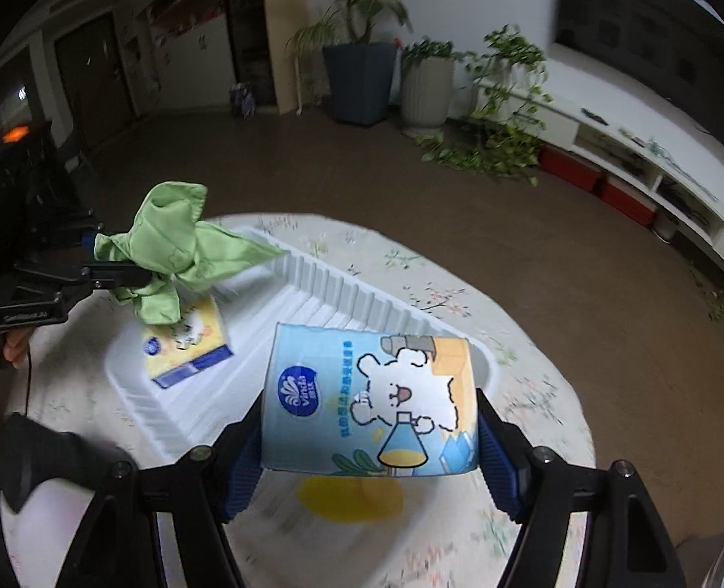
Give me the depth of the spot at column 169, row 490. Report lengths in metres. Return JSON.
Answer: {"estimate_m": 0.059}
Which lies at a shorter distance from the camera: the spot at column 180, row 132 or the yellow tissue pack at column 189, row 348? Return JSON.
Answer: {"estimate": "yellow tissue pack at column 189, row 348"}
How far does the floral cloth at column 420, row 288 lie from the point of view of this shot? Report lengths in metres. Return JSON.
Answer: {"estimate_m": 0.267}
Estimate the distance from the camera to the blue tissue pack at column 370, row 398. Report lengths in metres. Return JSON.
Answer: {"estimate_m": 0.096}
